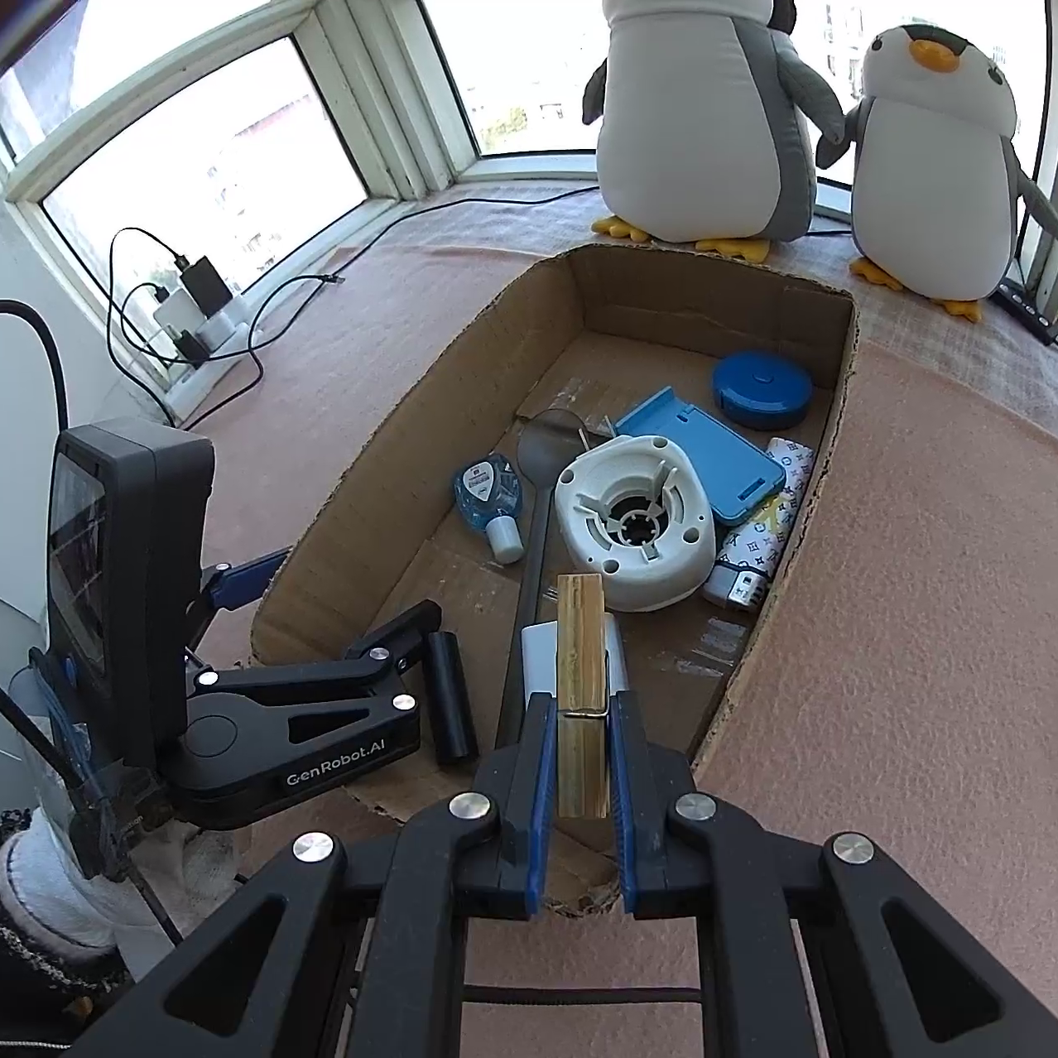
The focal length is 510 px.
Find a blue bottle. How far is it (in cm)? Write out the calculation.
Position in the image: (485, 491)
Opposite edges: (469, 524), (521, 499)
Size in the image = √((521 - 469)² + (524 - 499)²) = 58 px
Actual size ≈ 2.6 cm
Depth = focal length × actual size / size in the image = 510 × 2.6 / 58 = 22.9 cm
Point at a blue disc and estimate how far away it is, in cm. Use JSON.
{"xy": [761, 390], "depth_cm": 21.9}
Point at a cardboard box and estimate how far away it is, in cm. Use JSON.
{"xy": [600, 326], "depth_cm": 28.1}
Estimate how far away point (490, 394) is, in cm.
24.6
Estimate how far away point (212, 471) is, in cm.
9.8
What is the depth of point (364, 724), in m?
0.14
